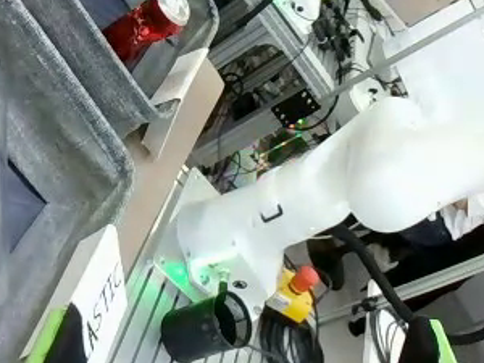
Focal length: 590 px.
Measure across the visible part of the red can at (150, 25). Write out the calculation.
Actual size ≈ 4.8 cm
Edge pixels: (136, 6), (161, 39)
Apparent size = √((161 - 136)² + (39 - 6)²) = 41 px
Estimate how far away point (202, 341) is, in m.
0.787
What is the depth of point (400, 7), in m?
2.429
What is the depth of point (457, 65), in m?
1.743
